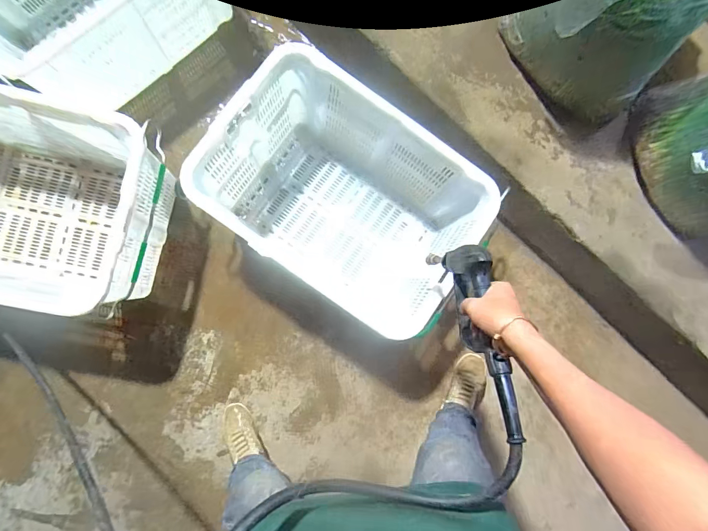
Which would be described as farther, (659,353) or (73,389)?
(659,353)

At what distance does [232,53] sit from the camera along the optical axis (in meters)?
1.163

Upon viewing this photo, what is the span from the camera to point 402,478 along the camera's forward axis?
1.144 meters

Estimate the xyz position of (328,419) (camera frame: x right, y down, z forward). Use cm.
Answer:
(-7.9, 48.0, 118.9)

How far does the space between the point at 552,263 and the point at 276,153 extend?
0.958 meters

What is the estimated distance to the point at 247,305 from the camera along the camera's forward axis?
1169 mm

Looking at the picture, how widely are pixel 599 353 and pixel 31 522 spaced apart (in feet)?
5.897

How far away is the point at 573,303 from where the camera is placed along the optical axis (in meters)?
1.267

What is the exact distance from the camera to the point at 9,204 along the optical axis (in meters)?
1.086

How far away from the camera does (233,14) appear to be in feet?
3.676

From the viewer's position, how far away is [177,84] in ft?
3.727

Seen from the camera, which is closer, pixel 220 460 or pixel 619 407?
pixel 619 407

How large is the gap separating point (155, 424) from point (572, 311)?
135.3 centimetres

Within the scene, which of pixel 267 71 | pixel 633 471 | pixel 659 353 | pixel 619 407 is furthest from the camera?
pixel 659 353

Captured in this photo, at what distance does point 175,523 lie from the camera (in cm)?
110.3

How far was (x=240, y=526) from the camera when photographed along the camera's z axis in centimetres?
42.5

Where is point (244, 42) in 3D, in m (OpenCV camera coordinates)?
(-0.331, -0.673, 1.156)

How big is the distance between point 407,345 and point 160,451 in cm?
79.1

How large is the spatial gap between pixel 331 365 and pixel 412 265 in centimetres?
40.0

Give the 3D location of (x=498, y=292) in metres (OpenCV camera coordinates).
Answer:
(0.211, 0.040, 0.556)

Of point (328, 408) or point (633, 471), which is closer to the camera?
point (633, 471)

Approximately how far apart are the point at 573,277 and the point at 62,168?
1598mm

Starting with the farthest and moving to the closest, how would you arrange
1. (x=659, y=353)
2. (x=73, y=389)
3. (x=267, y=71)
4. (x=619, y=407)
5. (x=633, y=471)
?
1. (x=659, y=353)
2. (x=73, y=389)
3. (x=267, y=71)
4. (x=619, y=407)
5. (x=633, y=471)
